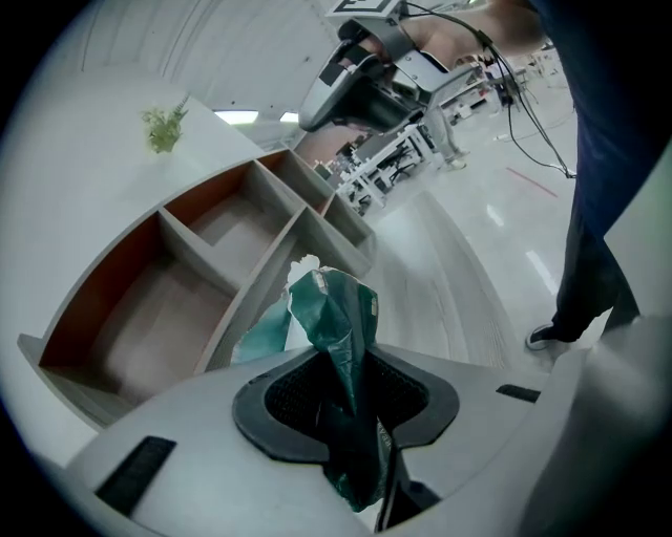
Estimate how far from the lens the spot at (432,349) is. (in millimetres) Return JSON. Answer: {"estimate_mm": 279}
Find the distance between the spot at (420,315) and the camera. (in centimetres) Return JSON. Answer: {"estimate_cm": 34.9}
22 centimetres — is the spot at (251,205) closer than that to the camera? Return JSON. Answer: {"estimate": false}
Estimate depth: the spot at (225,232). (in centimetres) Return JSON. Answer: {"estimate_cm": 37.3}
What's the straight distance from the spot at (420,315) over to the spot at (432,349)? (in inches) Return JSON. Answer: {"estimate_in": 3.5}
